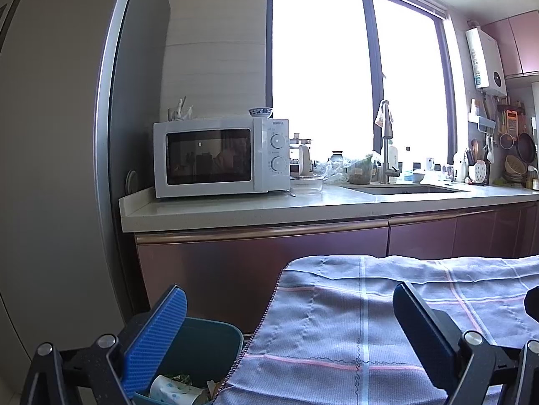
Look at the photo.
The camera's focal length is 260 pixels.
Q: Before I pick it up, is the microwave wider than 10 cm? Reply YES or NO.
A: YES
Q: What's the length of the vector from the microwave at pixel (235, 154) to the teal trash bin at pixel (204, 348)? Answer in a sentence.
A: The real-world distance between the microwave at pixel (235, 154) and the teal trash bin at pixel (204, 348) is approximately 59.0 cm.
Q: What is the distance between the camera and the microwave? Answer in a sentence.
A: The camera sees the microwave at a depth of 79.6 cm.
